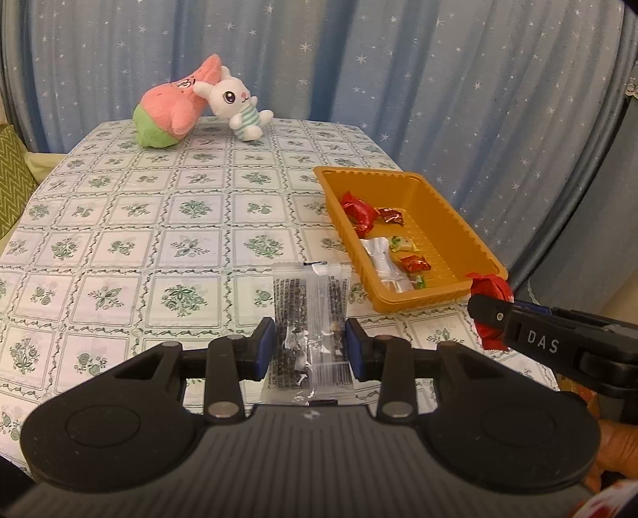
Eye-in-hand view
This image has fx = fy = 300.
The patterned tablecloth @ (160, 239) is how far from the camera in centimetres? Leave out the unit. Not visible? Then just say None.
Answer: 37.1
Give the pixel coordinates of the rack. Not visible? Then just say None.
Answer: None
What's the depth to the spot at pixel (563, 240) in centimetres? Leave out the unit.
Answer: 91.2
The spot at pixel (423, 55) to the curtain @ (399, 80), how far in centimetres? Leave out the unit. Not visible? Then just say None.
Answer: 12.3
